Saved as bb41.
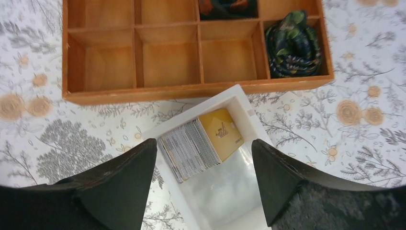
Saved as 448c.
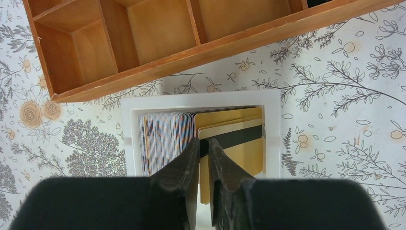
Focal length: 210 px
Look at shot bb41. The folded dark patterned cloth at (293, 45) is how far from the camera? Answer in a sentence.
The folded dark patterned cloth at (293, 45) appears at a camera distance of 26.1 centimeters.
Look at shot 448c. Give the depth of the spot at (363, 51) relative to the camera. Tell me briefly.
The scene depth at the spot at (363, 51) is 18.4 centimeters.
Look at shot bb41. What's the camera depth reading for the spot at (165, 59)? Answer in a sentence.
The distance from the camera to the spot at (165, 59) is 30.6 centimeters.
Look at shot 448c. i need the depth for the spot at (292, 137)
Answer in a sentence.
The spot at (292, 137) has a depth from the camera of 20.7 centimeters.
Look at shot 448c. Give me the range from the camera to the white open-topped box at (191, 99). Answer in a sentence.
Judging by eye, the white open-topped box at (191, 99) is 15.0 centimeters from the camera.
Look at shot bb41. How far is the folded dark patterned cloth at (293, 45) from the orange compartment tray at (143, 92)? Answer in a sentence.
The actual distance between the folded dark patterned cloth at (293, 45) and the orange compartment tray at (143, 92) is close to 19.6 centimeters.
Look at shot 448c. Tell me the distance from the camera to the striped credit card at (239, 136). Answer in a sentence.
Along the camera's viewing axis, the striped credit card at (239, 136) is 16.5 centimeters out.
